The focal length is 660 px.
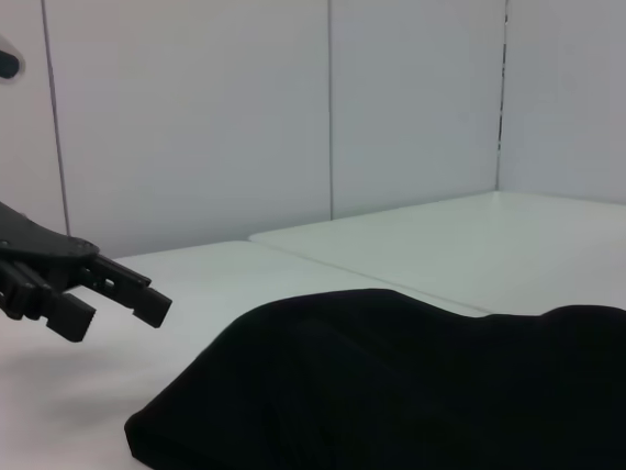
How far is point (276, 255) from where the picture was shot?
0.836 m

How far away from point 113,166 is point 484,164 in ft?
2.274

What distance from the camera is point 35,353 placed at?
541mm

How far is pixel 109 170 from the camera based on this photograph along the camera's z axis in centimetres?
86.0

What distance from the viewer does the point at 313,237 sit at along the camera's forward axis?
3.058 feet

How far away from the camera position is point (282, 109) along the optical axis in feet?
3.222

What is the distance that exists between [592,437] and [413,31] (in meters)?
0.849

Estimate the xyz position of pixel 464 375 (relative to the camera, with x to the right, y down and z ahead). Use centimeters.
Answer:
(10.0, 9.3, 43.8)

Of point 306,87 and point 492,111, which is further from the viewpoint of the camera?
point 492,111

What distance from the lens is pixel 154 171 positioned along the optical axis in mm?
893

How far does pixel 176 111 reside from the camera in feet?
2.937

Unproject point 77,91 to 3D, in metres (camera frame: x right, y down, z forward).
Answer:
(-0.285, -0.174, 0.824)

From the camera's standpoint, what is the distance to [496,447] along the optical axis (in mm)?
360

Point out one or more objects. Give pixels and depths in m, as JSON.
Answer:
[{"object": "shirt", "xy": [416, 399], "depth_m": 0.407}]

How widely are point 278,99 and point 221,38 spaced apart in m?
0.119

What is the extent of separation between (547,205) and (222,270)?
24.89 inches

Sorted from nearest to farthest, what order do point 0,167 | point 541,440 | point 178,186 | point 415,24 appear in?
point 541,440
point 0,167
point 178,186
point 415,24

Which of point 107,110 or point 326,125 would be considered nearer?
point 107,110
